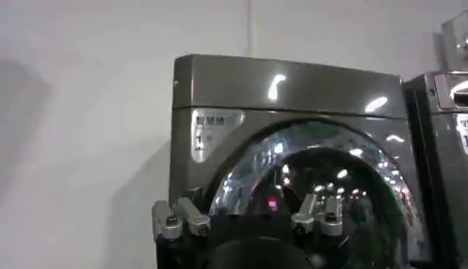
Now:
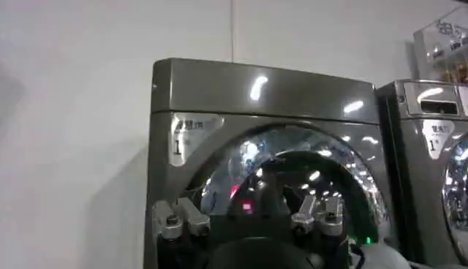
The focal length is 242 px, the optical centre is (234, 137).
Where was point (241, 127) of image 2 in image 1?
[263, 123]
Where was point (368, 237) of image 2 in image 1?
[398, 238]
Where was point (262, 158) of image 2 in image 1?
[285, 154]
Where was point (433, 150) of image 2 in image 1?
[467, 146]
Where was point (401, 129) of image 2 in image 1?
[432, 124]
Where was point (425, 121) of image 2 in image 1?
[458, 116]
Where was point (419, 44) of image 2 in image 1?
[448, 35]
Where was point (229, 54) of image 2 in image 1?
[246, 49]
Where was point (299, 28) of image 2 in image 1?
[318, 22]
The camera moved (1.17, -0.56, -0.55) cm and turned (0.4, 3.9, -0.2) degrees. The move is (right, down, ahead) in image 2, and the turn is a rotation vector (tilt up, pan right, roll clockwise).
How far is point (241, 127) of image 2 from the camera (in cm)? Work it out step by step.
Match in image 1: (263, 123)
Lens distortion: small
With the camera's turn undone = (263, 123) rotated by (-0.4, -3.9, 0.2) degrees = (246, 125)
Parallax in x = 246 − 241 = 5 px, too small to triangulate
Estimated depth ≈ 57.7 cm
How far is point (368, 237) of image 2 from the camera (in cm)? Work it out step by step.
Match in image 1: (398, 238)
Lens distortion: small
With the camera's turn undone = (398, 238) rotated by (-0.4, -3.9, 0.2) degrees = (375, 236)
Parallax in x = 375 − 368 = 7 px, too small to triangulate
Estimated depth ≈ 61.5 cm
